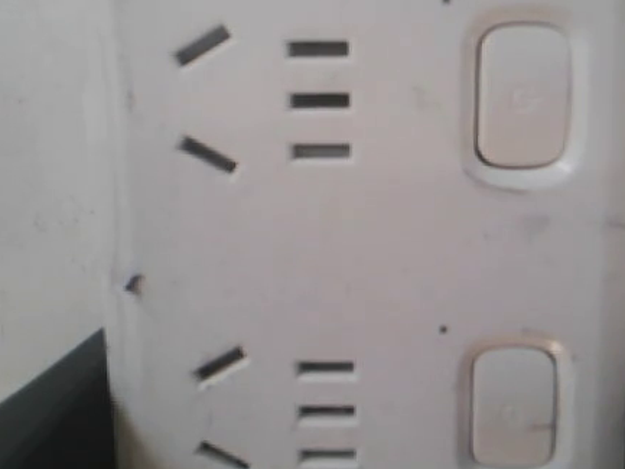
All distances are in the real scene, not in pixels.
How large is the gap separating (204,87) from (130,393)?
4.0 centimetres

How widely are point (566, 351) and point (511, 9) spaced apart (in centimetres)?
4.2

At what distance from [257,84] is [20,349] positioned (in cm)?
7.9

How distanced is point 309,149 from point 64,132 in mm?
58

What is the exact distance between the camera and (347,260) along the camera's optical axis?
0.086 meters

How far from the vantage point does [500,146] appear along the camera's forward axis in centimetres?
8.2

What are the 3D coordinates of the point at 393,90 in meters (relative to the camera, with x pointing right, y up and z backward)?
(0.009, 0.017, -0.081)

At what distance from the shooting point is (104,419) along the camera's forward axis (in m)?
0.094

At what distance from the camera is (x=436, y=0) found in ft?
0.255

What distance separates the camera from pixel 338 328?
0.289 ft

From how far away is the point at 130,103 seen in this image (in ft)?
0.274

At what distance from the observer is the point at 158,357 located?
0.091 m

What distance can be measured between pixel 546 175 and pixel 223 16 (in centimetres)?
4.2

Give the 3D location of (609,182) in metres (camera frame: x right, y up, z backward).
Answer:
(0.035, 0.006, -0.082)

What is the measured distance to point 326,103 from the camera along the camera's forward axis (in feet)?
0.268

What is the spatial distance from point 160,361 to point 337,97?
39 mm

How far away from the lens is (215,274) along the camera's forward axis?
8.8 centimetres

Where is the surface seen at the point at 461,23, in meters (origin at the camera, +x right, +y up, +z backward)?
(0.017, 0.024, -0.078)
